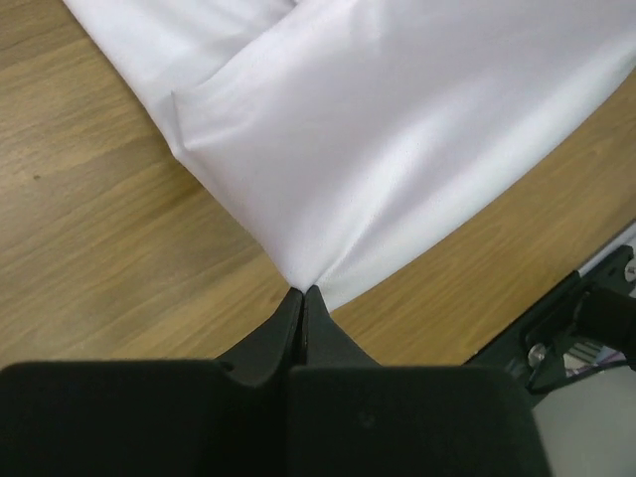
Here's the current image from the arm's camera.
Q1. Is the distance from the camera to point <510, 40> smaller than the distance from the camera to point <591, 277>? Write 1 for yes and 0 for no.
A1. 1

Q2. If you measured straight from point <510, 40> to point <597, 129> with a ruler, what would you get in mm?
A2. 317 millimetres

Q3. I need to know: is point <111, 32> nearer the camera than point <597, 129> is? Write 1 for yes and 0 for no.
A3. 1

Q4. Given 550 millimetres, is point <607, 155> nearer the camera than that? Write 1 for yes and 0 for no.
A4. 1

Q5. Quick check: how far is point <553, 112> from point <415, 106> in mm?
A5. 56 millimetres

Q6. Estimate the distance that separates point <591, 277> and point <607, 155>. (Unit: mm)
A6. 141 millimetres

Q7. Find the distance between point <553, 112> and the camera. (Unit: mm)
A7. 161 millimetres

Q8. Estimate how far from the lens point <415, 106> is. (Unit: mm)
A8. 169 millimetres

